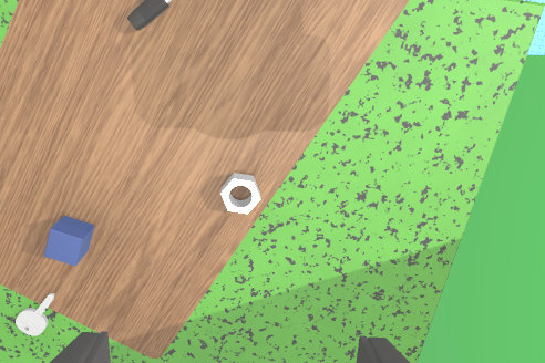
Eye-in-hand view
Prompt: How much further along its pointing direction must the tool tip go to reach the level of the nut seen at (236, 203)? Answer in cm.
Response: 17.3 cm

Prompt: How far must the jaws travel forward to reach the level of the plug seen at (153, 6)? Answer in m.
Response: 0.164 m

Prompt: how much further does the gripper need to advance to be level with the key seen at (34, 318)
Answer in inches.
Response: 7.3 in

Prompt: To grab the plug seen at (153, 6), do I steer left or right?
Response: left

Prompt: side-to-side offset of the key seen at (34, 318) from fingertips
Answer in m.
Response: left: 0.172 m

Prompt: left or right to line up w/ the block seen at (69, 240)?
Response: left

